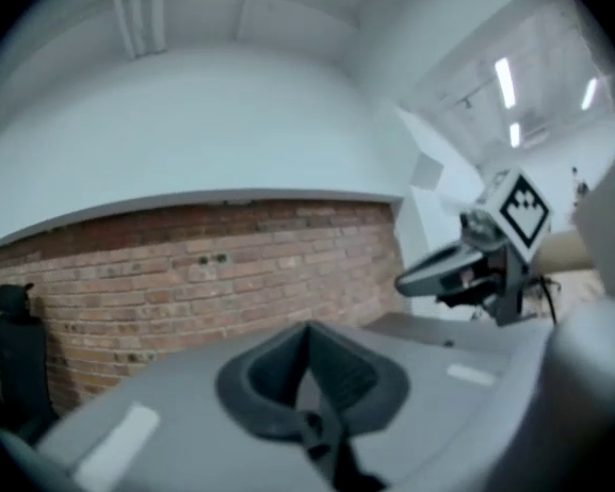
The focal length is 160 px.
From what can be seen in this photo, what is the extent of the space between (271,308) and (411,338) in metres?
0.570

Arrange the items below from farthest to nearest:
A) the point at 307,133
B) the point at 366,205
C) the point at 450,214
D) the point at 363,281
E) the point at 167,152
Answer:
the point at 450,214 → the point at 366,205 → the point at 363,281 → the point at 307,133 → the point at 167,152

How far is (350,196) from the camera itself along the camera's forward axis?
0.786 metres

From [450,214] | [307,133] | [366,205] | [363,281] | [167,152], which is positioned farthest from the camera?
[450,214]

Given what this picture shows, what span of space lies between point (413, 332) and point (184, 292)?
91.2cm

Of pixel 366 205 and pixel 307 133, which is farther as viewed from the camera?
pixel 366 205

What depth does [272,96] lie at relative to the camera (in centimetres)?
65.4

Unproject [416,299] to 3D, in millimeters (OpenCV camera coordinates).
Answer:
(704, 351, 902)

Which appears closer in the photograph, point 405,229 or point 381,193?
point 381,193

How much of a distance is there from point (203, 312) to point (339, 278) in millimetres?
606

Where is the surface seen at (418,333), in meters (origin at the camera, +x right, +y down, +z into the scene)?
(0.447, 0.356, 0.528)

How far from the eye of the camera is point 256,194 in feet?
1.925

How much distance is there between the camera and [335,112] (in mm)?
814

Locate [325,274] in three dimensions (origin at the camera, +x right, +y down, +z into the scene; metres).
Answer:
(0.084, 0.132, 0.738)

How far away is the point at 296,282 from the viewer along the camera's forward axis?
2.221 feet

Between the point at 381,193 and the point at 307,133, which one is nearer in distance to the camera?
the point at 307,133

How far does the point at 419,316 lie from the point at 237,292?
2.789 ft

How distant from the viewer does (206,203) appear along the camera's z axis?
1.920 ft

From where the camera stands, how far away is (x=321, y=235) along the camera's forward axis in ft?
2.529

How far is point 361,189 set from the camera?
759 mm

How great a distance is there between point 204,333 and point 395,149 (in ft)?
4.661

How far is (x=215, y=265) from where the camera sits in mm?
564

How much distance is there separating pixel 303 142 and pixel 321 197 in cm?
27.8
